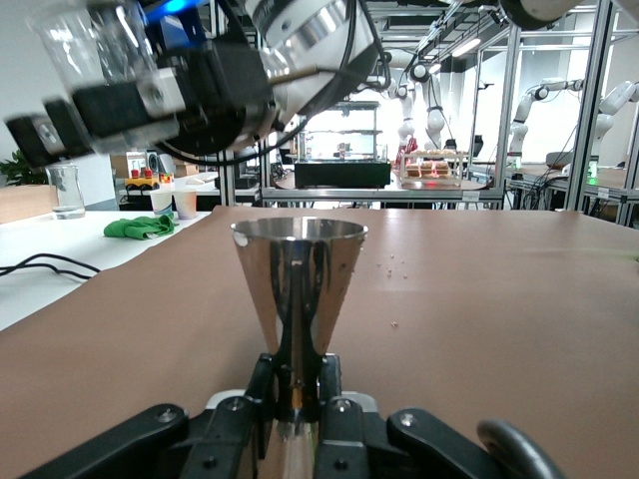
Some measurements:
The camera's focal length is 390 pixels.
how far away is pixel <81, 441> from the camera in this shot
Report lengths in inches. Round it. 11 inches.
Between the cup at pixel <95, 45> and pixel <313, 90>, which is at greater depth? Pixel <313, 90>.
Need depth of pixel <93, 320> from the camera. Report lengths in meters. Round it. 0.49 meters.
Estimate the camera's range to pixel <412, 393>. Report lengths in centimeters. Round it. 35 centimeters.
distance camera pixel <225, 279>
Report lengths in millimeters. 635 millimeters.
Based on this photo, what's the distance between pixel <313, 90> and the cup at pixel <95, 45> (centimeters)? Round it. 16 centimeters.
